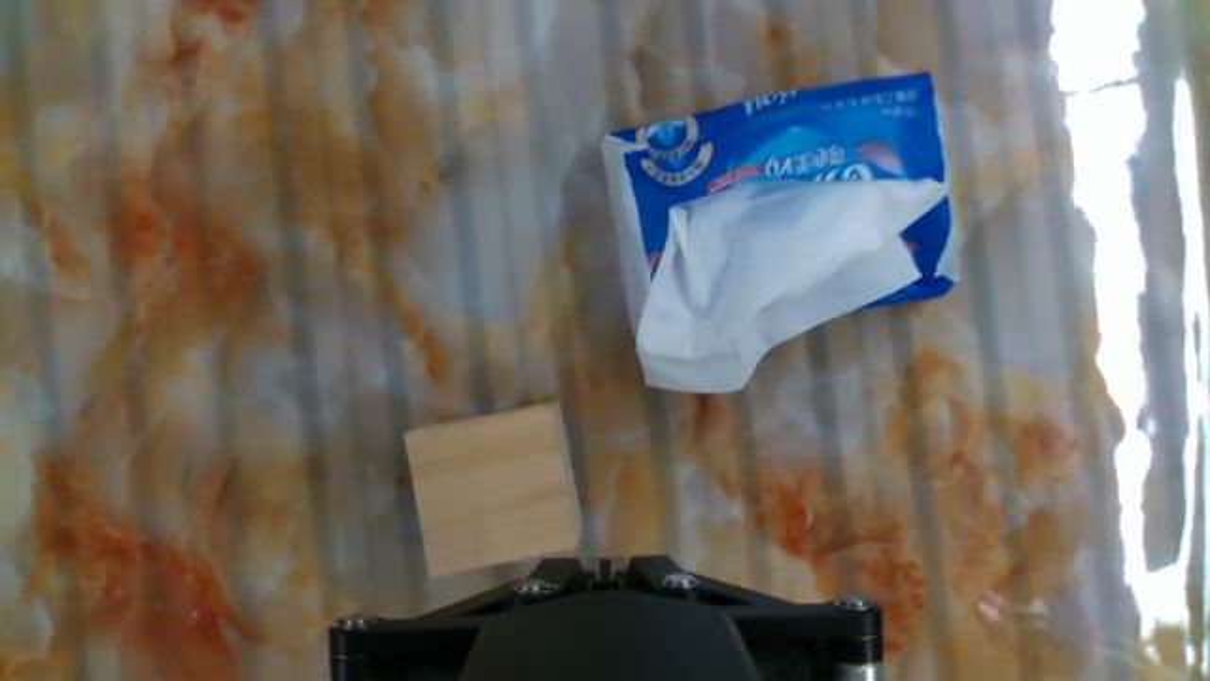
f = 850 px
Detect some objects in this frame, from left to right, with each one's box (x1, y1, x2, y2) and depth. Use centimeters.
- wooden block: [405, 403, 580, 575]; 34.4 cm
- blue tissue pack: [601, 74, 959, 305]; 35.7 cm

